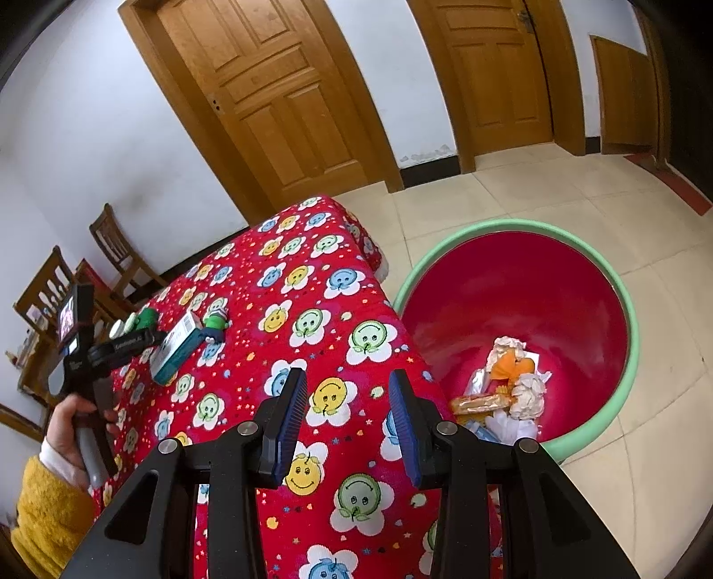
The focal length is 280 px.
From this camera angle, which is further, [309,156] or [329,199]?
[309,156]

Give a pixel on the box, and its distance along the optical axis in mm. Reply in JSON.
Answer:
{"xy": [177, 345], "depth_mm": 268}

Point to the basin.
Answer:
(624,311)

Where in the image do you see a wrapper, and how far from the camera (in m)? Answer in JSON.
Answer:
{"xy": [481, 404], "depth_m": 0.338}

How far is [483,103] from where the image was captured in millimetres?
1199

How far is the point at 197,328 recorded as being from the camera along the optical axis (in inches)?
10.83

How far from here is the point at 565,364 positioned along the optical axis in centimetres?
30.6

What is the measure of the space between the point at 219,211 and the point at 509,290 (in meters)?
1.724

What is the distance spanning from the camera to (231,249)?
1.374 ft

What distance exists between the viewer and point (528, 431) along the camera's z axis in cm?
28.9

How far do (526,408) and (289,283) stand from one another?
343 mm

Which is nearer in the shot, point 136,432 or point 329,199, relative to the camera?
point 136,432

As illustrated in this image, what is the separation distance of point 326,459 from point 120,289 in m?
2.096

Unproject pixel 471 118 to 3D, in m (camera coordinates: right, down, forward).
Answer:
(0.744, -1.146, 1.284)

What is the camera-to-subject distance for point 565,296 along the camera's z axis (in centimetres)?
25.2

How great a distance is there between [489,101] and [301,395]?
1.894 m

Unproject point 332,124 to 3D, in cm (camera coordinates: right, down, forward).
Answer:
(-10.4, -104.6, 135.4)

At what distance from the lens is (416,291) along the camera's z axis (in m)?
0.289

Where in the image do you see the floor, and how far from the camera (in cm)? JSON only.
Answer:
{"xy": [513, 200], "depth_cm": 108.8}

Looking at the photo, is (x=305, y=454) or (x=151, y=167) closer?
(x=305, y=454)

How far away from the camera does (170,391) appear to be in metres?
0.252
